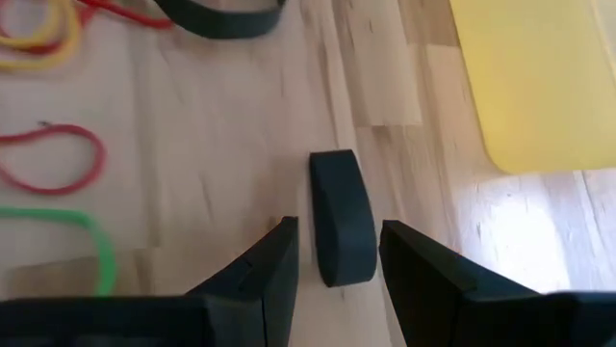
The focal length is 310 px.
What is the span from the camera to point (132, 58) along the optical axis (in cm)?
12.0

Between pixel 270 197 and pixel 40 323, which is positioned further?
pixel 270 197

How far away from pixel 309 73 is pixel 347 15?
0.044 metres

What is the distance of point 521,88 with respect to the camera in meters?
0.197

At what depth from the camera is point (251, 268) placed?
2.70 inches

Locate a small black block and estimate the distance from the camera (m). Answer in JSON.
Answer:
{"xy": [343, 231], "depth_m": 0.117}

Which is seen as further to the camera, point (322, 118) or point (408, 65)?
point (408, 65)

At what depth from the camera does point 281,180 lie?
0.434 ft

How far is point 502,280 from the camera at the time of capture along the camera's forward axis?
0.204 ft

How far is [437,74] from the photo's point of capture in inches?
7.08

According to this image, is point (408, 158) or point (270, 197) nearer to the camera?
point (270, 197)

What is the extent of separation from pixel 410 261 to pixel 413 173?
0.287 feet

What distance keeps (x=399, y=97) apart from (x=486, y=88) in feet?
0.212

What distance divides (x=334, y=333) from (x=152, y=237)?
3.13 inches

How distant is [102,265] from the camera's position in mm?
103

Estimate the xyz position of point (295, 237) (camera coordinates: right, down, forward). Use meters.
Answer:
(-0.005, 0.018, 0.090)

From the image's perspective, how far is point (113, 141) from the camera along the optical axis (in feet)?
0.367

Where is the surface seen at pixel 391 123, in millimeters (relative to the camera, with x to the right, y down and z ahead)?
(40, -26, 160)
